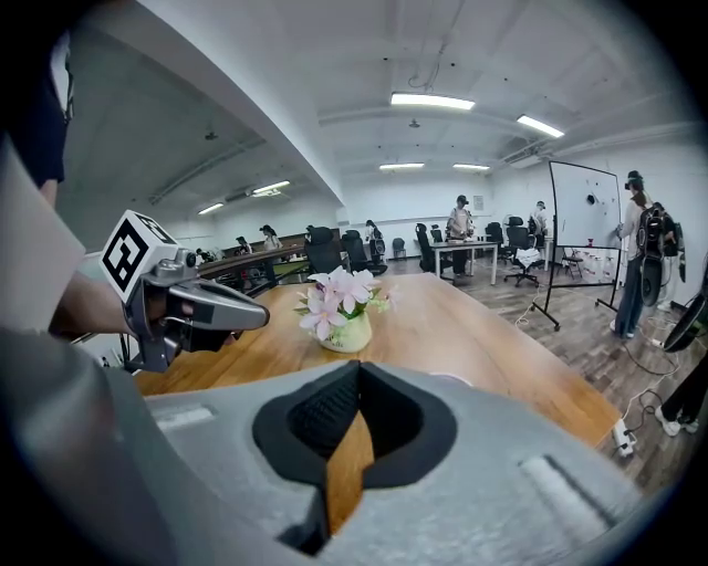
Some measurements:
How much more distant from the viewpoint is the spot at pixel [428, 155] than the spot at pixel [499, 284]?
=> The spot at pixel [428, 155] is farther by 1.69 meters.
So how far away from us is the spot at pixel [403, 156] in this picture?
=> Somewhere near 4.34 meters.
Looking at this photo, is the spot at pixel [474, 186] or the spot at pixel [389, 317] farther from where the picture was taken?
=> Farther: the spot at pixel [474, 186]
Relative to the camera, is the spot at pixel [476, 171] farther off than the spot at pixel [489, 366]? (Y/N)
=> Y
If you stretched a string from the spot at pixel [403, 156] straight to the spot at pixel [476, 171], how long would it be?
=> Approximately 2.98 meters.
